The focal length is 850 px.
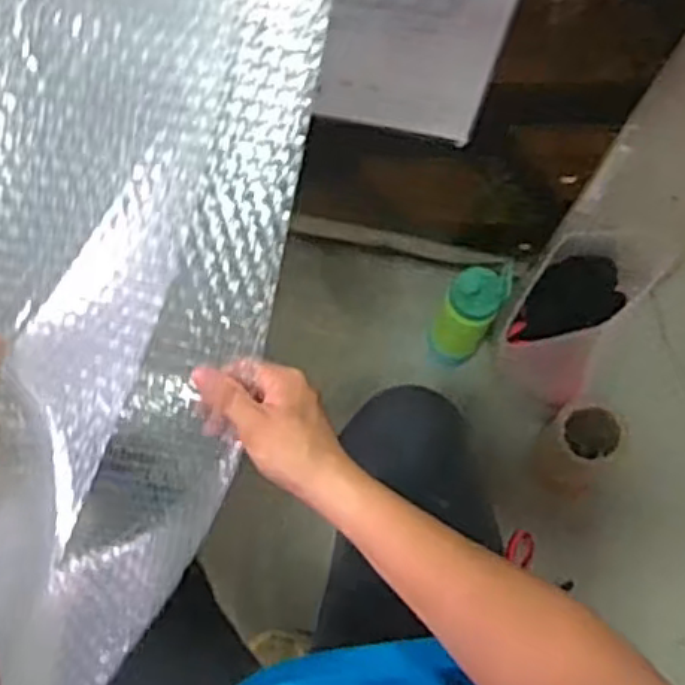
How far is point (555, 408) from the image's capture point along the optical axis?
119.2 centimetres

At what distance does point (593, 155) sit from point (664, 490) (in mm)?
520

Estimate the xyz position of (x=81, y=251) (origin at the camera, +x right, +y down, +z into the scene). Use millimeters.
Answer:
(-164, -57, 533)

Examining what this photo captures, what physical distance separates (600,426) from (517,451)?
148mm

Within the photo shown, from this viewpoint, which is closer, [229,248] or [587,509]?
[229,248]

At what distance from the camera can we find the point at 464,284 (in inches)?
43.99

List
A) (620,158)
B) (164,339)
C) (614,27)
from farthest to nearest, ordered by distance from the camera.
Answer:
(620,158) > (614,27) > (164,339)

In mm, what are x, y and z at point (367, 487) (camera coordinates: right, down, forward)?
(15, 86, 506)

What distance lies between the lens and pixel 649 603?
3.885 feet

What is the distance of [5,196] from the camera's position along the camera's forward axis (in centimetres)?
53.2

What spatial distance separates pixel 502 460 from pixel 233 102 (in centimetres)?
85.5

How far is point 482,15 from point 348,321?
615 millimetres

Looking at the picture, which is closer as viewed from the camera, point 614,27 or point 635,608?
point 614,27

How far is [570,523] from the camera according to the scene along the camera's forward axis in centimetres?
120.3

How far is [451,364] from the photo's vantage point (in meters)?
1.309

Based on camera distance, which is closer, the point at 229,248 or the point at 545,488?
the point at 229,248

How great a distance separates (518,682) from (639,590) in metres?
0.823

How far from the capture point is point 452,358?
1307 mm

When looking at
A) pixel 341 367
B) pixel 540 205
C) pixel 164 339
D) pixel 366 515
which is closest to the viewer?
pixel 366 515

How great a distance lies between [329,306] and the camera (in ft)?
4.280

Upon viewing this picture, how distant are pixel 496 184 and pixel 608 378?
1.178ft

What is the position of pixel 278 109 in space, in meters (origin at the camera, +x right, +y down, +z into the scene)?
(-0.039, -0.140, 0.523)

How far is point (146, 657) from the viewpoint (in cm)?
55.0
